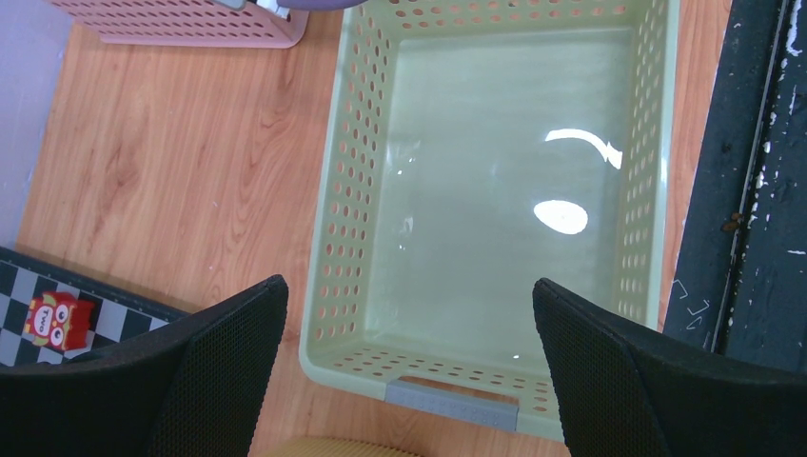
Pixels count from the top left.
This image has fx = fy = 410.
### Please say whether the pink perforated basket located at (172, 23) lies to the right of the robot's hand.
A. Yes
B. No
B

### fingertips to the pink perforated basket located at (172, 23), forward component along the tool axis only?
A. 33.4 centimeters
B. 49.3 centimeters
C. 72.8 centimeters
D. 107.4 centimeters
A

